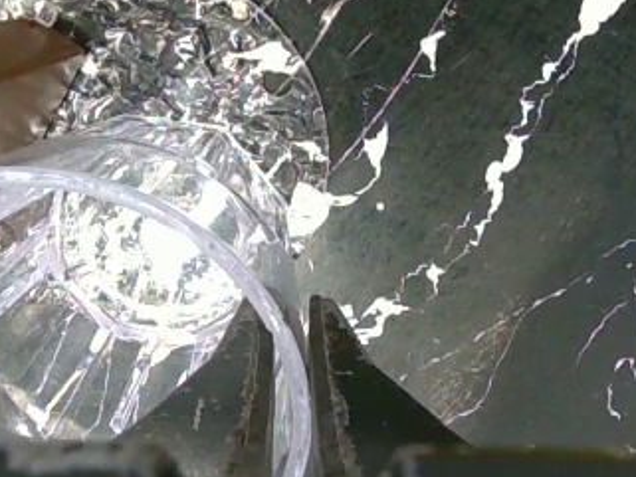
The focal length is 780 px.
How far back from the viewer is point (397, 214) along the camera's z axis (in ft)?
0.803

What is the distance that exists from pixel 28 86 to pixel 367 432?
0.145 metres

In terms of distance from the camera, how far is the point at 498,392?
0.264m

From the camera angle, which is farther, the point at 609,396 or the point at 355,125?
the point at 609,396

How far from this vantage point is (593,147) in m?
0.235

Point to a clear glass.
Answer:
[42, 309]

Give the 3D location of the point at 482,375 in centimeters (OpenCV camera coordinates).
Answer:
(5.5, 4.6, 26.2)

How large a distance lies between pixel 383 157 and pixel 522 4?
0.060 metres

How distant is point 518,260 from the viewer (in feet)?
0.814

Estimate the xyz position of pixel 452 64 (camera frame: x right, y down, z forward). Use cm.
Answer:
(4.0, -5.2, 22.9)

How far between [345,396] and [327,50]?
153 millimetres

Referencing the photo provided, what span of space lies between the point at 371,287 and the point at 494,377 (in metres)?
0.052

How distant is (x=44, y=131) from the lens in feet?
0.767

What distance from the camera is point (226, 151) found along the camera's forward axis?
0.773 feet

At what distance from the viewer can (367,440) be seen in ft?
0.269

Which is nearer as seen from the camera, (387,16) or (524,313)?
(387,16)

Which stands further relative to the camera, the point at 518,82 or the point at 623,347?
the point at 623,347

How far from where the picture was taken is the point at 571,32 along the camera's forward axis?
0.224 m
